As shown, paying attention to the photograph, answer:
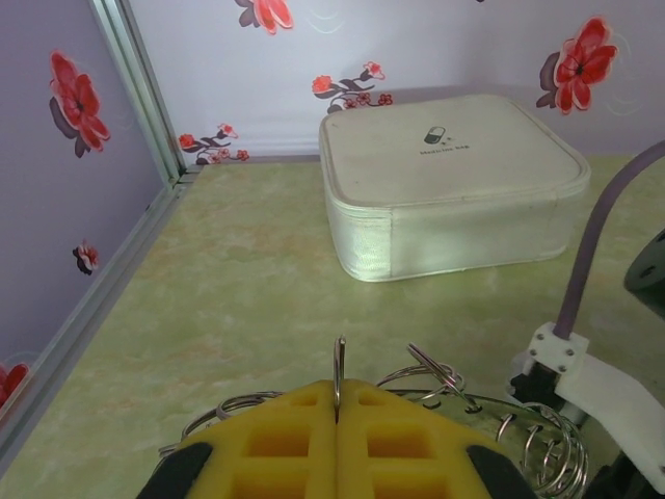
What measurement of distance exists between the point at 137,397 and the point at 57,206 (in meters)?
0.264

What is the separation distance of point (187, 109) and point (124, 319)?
1.188ft

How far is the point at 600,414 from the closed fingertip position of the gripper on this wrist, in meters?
0.153

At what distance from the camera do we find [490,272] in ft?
1.382

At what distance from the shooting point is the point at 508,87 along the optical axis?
561 mm

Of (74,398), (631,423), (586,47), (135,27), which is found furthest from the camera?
(135,27)

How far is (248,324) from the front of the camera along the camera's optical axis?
1.294 feet

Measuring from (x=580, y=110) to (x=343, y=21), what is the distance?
352 mm

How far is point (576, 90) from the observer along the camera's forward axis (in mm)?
553

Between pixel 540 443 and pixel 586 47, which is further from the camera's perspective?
pixel 586 47

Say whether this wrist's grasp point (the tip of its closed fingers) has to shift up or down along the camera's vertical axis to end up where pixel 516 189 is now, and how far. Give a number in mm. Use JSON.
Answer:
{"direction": "up", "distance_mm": 85}

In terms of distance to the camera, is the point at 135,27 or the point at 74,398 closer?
the point at 74,398

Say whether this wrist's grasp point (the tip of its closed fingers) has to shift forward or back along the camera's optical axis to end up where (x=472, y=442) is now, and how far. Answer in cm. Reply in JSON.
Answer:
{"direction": "back", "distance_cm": 3.0}

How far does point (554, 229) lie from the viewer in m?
0.399

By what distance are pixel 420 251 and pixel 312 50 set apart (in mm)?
337

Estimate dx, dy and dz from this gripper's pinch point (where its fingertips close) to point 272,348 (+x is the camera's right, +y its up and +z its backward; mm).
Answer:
(-56, -61, -276)

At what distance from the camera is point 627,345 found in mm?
343

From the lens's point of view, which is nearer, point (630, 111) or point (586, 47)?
point (586, 47)

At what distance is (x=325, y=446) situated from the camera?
0.064 metres

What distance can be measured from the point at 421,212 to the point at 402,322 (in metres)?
0.104

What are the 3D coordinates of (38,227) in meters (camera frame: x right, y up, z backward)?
(-0.322, 0.024, -0.443)

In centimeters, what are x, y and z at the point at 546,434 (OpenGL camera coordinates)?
(15.6, -13.5, -29.5)

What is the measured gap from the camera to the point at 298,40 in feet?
1.803

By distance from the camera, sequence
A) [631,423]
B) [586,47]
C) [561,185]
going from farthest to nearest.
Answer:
[586,47]
[561,185]
[631,423]

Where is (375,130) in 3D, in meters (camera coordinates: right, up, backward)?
(0.051, 0.140, -0.480)

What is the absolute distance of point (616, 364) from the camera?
33.1cm

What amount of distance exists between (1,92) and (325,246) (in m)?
0.362
